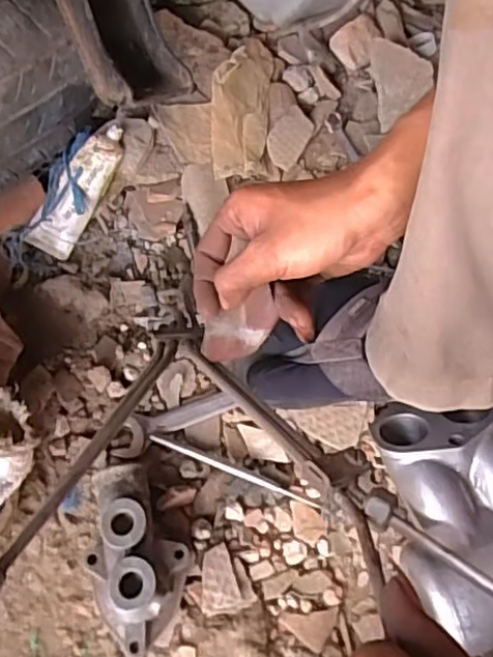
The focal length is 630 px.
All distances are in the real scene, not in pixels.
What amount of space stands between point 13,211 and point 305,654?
41.7 cm

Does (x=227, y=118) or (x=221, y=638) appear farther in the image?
(x=227, y=118)

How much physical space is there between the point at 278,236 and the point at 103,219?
26.7cm

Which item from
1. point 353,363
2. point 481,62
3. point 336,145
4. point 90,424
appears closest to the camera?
point 481,62

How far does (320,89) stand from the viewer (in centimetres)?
61.7

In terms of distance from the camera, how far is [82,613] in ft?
1.622

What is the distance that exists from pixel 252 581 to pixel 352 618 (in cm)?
8.0

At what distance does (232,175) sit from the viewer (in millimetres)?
573

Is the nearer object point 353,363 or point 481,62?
point 481,62

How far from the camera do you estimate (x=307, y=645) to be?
1.676 ft

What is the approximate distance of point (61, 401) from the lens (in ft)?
1.733

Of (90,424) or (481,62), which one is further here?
(90,424)

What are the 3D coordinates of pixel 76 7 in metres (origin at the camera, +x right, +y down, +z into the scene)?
(-0.126, -0.237, 0.428)

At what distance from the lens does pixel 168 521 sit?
1.677 feet

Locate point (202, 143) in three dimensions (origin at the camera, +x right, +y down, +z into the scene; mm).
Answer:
(-42, -176, 573)

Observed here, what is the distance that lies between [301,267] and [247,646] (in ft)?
0.951

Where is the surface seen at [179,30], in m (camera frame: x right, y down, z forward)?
(-0.068, -0.301, 0.592)

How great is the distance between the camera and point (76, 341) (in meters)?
0.540

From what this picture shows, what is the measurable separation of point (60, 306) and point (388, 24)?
1.483 ft

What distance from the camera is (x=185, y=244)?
0.571 metres

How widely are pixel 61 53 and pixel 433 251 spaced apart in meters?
0.344

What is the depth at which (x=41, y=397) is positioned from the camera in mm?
524

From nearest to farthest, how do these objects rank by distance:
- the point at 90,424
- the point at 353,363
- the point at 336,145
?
the point at 353,363, the point at 90,424, the point at 336,145
